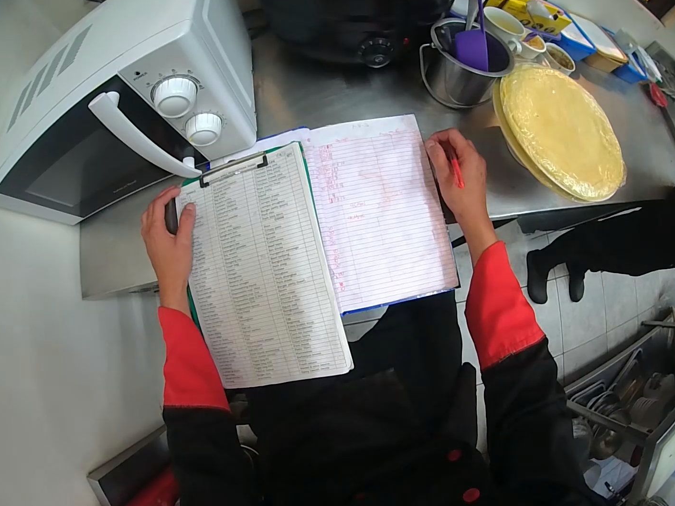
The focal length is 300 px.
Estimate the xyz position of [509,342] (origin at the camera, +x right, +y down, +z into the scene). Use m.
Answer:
(0.211, 0.107, 0.303)

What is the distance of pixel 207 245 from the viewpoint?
40.7 cm

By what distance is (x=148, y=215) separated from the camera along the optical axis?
38.0cm

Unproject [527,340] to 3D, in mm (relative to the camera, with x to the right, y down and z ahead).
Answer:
(233, 104, 295)

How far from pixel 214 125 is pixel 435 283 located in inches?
13.94

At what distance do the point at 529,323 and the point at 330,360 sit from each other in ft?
0.890

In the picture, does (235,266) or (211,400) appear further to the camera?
(235,266)

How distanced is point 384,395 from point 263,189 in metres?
0.377

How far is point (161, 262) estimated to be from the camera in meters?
0.367

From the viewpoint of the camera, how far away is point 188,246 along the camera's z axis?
378 millimetres

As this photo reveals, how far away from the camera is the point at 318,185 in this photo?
1.332ft

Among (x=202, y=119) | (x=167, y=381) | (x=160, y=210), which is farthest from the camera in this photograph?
(x=160, y=210)

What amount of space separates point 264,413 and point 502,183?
0.580 meters

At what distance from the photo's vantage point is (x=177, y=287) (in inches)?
14.51

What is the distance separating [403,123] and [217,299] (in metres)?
0.383

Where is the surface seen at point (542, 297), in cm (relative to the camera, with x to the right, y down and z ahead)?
(96.1, 19.1, 112.9)

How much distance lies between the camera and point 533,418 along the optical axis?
245 millimetres

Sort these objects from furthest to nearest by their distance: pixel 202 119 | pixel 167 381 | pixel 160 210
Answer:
pixel 160 210, pixel 167 381, pixel 202 119

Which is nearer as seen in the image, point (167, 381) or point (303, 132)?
point (167, 381)

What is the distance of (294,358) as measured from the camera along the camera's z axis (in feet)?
1.280

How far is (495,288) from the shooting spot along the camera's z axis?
0.325m

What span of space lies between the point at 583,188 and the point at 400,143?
27.4 cm

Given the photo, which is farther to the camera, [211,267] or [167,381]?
[211,267]
